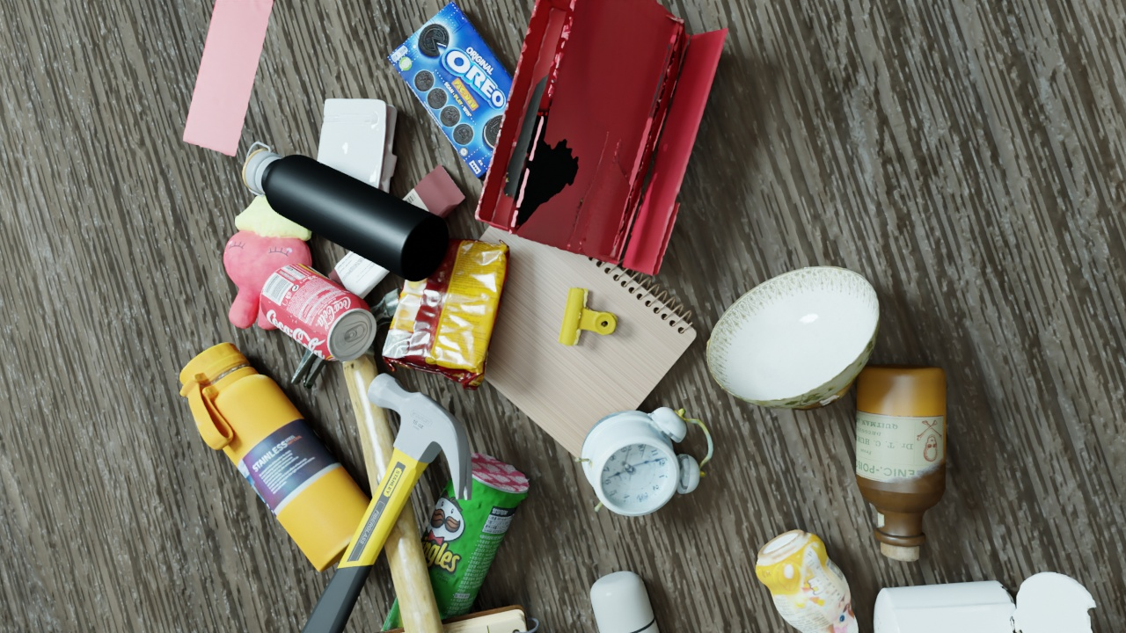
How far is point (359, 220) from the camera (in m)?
0.70
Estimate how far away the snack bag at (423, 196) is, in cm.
77.1
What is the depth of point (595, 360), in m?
0.73
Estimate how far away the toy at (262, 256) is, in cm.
79.1
